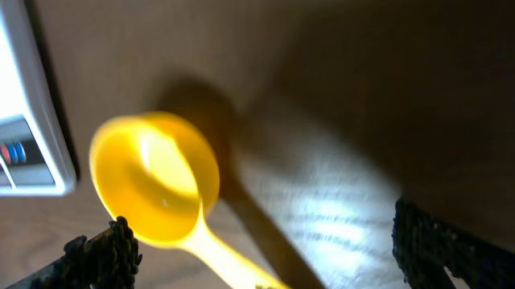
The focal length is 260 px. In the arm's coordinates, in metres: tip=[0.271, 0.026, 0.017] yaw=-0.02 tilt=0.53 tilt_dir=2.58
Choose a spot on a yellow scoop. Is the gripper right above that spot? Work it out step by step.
Yellow scoop: at (154, 167)
Where the gripper would land: (287, 205)
Offset right in the image ≈ -0.075 m
Offset up in the image ≈ 0.011 m
Image right, in the arm's axes = (cos(yaw), sin(yaw)) = (cos(-0.02), sin(-0.02)) = (1.000, -0.020)
Image up, in the arm's axes = (-sin(yaw), cos(yaw)) = (0.020, 1.000)
Move = offset right * image right + offset up * image up = -0.075 * (1.000, -0.020) + 0.011 * (0.020, 1.000) = (-0.075, 0.012) m
Goal = tip + move = (0.271, 0.026) + (-0.075, 0.012) = (0.196, 0.038) m
Length of the move = sqrt((-0.075)^2 + 0.012^2) = 0.076 m
Lined up (within 0.02 m)? 0.076 >= 0.02, so no
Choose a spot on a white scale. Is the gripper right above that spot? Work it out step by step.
White scale: at (36, 165)
Where the gripper would land: (287, 205)
Offset right in the image ≈ -0.191 m
Offset up in the image ≈ 0.000 m
Image right, in the arm's axes = (cos(yaw), sin(yaw)) = (cos(-0.02), sin(-0.02)) = (1.000, -0.020)
Image up, in the arm's axes = (-sin(yaw), cos(yaw)) = (0.020, 1.000)
Move = offset right * image right + offset up * image up = -0.191 * (1.000, -0.020) + 0.000 * (0.020, 1.000) = (-0.191, 0.004) m
Goal = tip + move = (0.271, 0.026) + (-0.191, 0.004) = (0.080, 0.030) m
Length of the move = sqrt((-0.191)^2 + 0.004^2) = 0.191 m
Lined up (within 0.02 m)? 0.191 >= 0.02, so no
